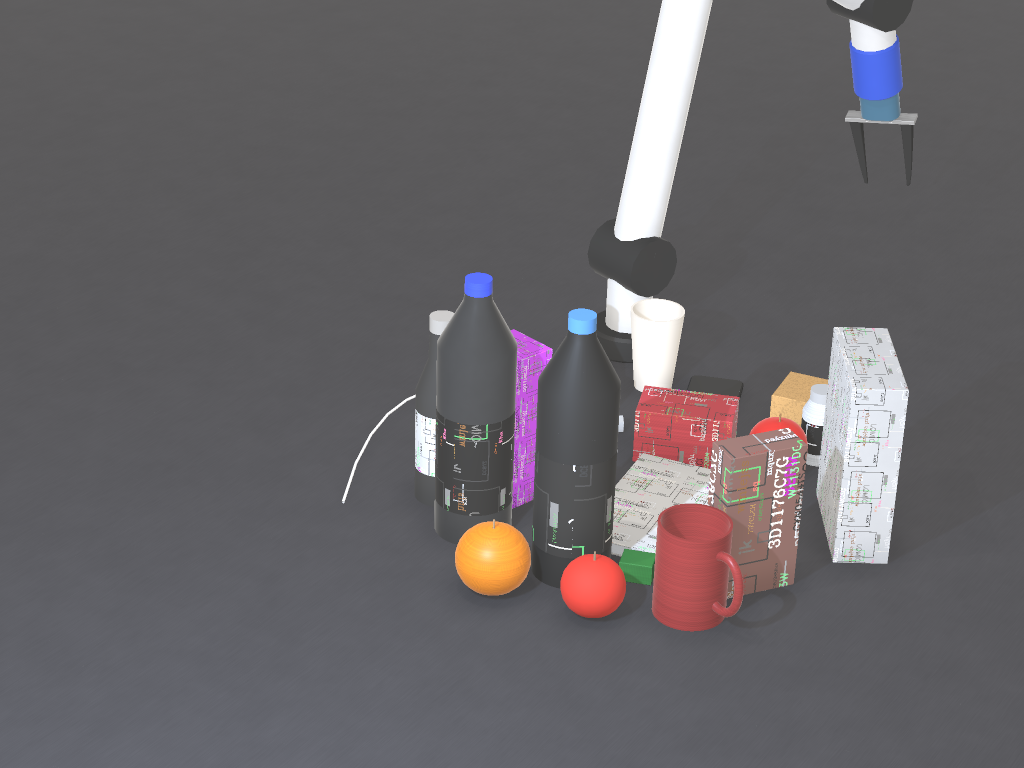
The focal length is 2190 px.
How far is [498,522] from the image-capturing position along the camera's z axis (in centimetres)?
236.4

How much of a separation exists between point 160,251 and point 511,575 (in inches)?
41.16

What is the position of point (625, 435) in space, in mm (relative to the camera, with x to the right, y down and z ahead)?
(140, 64, 2703)

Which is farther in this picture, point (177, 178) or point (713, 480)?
point (177, 178)

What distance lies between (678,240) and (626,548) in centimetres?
90.4

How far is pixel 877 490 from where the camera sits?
2408mm

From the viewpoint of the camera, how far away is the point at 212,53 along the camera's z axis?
3.94 meters

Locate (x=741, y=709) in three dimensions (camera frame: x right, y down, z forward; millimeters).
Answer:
(230, 327, 2197)

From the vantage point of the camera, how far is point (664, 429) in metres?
2.62

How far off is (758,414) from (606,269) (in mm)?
281

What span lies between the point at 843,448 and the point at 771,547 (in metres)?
0.14

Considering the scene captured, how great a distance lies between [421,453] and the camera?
251.3 cm

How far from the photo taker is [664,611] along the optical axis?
2323 millimetres

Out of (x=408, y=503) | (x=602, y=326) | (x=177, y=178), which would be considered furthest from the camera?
(x=177, y=178)

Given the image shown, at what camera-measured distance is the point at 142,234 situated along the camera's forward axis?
10.536ft

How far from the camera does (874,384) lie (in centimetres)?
236.1

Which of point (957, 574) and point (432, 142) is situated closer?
point (957, 574)
